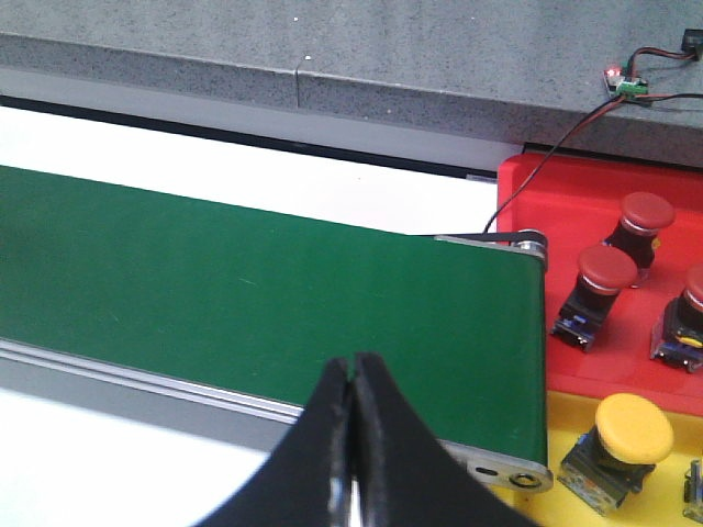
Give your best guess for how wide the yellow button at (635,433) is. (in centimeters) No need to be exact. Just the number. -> 4
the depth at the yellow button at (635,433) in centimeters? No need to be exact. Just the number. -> 28
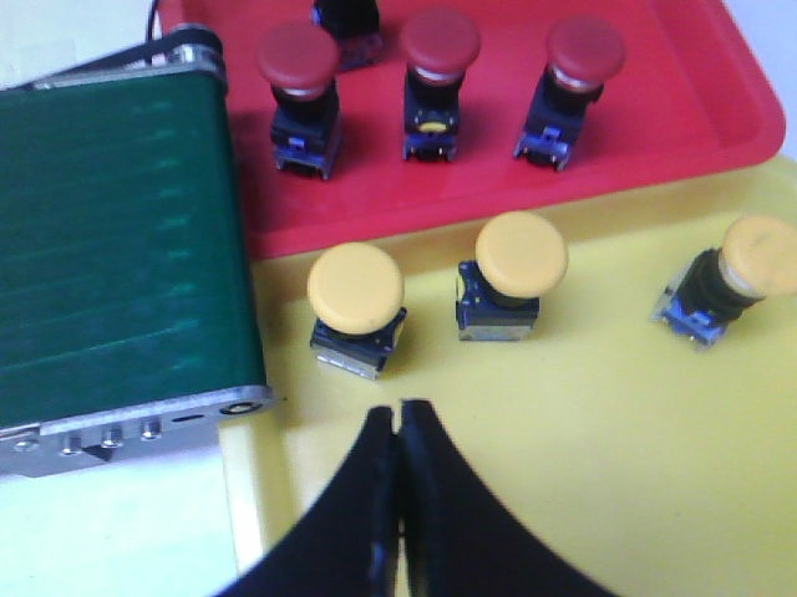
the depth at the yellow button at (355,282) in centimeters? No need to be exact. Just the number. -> 24
